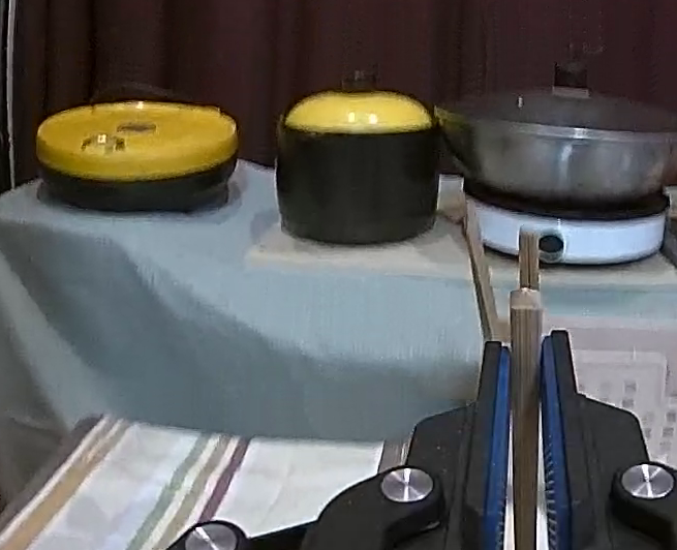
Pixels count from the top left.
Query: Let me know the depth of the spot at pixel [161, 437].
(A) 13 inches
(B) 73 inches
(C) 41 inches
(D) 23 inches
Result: (D)
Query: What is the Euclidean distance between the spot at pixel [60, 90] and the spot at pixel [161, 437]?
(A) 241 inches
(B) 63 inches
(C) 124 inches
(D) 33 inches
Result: (D)
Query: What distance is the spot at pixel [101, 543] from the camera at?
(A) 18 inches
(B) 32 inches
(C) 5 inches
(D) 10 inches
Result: (A)
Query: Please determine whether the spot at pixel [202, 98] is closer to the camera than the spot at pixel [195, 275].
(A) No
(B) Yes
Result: (A)
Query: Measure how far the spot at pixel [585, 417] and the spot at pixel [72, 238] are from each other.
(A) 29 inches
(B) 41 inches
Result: (A)
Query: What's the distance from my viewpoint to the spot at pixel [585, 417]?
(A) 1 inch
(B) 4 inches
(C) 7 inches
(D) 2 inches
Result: (B)
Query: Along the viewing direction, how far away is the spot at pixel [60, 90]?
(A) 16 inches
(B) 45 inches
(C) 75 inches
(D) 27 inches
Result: (B)
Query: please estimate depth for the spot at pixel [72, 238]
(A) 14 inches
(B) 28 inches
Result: (B)
